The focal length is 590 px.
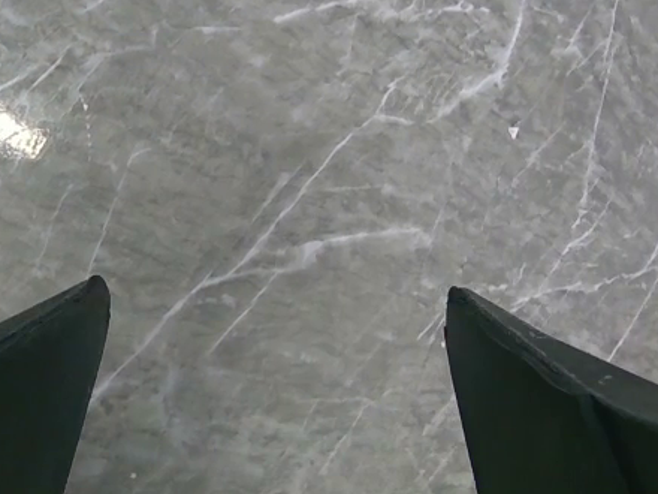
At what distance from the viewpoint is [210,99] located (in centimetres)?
30.1

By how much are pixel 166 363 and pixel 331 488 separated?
5.18 inches

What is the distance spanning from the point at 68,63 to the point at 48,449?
206 millimetres

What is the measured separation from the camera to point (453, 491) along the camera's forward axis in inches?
15.97

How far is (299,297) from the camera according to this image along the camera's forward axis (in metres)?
0.34

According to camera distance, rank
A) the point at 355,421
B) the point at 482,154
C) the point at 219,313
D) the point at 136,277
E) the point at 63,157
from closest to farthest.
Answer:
the point at 63,157
the point at 136,277
the point at 219,313
the point at 355,421
the point at 482,154

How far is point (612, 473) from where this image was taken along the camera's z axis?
0.241 feet

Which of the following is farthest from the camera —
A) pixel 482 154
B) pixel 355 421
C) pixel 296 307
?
pixel 482 154

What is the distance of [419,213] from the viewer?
378mm

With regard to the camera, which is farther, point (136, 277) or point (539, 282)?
point (539, 282)

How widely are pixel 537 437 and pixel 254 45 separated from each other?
0.27 metres

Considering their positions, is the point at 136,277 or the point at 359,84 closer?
the point at 136,277

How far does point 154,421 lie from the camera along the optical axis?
0.963ft

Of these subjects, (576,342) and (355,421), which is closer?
(355,421)

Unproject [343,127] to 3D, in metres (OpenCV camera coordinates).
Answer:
(0.008, -0.070, 0.345)

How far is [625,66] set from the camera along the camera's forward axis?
48.9 cm

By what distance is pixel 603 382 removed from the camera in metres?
0.09

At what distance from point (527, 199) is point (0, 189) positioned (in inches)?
13.45

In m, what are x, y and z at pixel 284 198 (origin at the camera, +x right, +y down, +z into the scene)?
(-0.025, -0.027, 0.327)

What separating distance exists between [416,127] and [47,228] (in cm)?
22.7

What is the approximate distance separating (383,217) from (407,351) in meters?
0.09

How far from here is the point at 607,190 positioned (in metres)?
0.48

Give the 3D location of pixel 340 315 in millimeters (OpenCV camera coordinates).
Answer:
(6, 40, 350)
